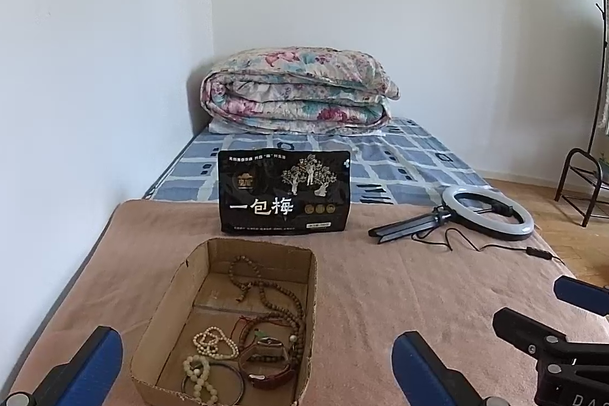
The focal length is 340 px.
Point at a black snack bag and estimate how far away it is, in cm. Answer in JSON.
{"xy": [275, 191], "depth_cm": 58.6}
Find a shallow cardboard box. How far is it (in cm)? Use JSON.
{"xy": [199, 300], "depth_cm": 46.6}
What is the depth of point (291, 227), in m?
0.61
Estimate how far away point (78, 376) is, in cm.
8.3
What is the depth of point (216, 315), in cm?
44.4
